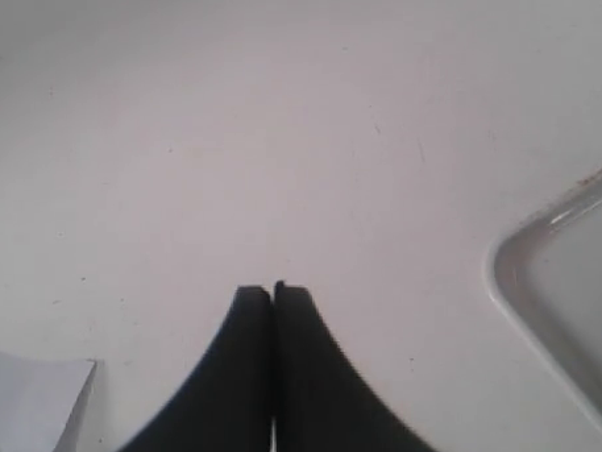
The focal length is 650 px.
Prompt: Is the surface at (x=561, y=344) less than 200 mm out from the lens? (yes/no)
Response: No

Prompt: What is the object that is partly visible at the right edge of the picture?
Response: It appears to be a shallow, light-coloured tray with a raised rim.

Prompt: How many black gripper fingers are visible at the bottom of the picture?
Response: Two

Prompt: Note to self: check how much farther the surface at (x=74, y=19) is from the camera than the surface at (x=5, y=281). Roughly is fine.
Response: 94 mm

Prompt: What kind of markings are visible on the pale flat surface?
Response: Small dark specks and scratches

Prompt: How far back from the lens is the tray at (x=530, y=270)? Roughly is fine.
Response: 367 mm

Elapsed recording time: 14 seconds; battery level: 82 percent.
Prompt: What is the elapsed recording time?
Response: 14 seconds

